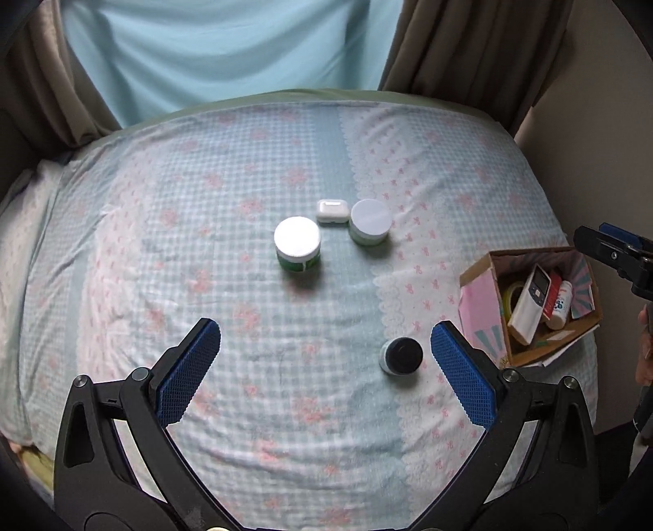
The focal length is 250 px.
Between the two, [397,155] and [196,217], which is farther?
[397,155]

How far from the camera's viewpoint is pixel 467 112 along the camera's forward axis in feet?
2.111

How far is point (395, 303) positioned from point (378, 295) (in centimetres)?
3.0

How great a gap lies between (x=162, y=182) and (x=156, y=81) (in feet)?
1.975

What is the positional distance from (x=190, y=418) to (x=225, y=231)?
12.70 inches

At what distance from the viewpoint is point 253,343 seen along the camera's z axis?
0.344m

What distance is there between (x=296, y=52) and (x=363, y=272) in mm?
802

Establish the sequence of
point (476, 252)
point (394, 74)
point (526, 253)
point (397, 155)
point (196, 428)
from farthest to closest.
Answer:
point (394, 74), point (397, 155), point (476, 252), point (526, 253), point (196, 428)

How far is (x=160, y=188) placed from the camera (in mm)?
453

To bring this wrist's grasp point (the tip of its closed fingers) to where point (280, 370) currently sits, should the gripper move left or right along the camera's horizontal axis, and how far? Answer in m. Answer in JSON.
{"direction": "left", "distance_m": 0.067}

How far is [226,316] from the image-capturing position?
1.175 feet

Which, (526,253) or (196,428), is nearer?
(196,428)

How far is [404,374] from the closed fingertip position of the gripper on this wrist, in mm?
244

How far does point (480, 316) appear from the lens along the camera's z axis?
322 millimetres

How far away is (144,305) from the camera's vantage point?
348 millimetres

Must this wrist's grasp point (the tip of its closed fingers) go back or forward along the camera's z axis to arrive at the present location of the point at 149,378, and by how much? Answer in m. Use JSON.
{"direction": "back", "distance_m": 0.066}

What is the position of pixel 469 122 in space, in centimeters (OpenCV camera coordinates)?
(43.2, -38.9, 60.6)

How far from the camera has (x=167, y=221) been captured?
1.385 ft

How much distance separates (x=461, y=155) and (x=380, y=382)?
551 millimetres

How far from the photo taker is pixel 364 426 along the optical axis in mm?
296

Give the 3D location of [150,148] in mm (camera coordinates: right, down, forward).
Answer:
(-471, -273, 508)

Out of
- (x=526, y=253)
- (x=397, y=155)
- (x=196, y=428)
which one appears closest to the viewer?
(x=196, y=428)

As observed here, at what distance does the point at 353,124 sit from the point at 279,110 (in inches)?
7.58

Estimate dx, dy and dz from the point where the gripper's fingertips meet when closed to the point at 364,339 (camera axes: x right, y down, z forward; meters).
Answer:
(0.055, 0.096, 0.226)

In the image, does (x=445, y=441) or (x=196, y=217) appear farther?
(x=196, y=217)

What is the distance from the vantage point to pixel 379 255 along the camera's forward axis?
42.0cm

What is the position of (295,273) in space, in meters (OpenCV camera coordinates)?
(-0.051, 0.036, 0.396)
